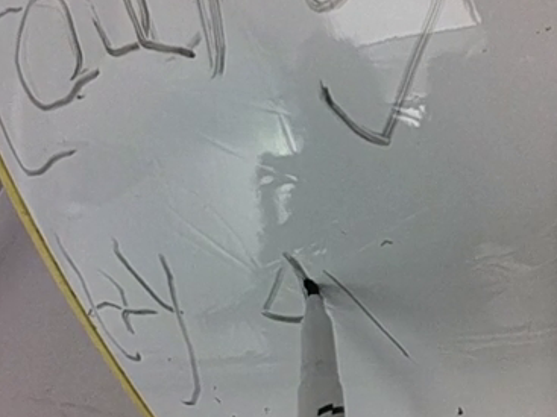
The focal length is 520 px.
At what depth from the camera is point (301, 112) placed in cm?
11.8

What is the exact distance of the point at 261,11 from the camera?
0.361 feet

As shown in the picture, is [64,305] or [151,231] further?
[64,305]

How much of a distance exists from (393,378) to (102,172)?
106mm

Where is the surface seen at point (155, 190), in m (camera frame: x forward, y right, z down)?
(0.147, -0.035, -0.005)

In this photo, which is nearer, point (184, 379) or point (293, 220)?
point (293, 220)

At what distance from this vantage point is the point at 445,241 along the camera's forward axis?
117 millimetres

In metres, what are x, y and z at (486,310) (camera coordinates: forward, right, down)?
(0.120, 0.051, 0.025)

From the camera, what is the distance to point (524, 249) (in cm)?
10.9

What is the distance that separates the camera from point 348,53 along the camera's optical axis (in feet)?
0.350

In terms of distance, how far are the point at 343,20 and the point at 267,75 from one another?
0.073ft

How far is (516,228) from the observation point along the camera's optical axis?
0.353ft

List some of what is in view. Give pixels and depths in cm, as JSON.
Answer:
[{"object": "white marker", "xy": [319, 399], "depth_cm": 10.5}]

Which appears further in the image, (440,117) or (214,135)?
(214,135)

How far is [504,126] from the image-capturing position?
0.326 feet

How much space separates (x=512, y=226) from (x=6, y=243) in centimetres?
54.6

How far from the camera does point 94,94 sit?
14.1 centimetres

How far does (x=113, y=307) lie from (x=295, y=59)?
11.7 cm
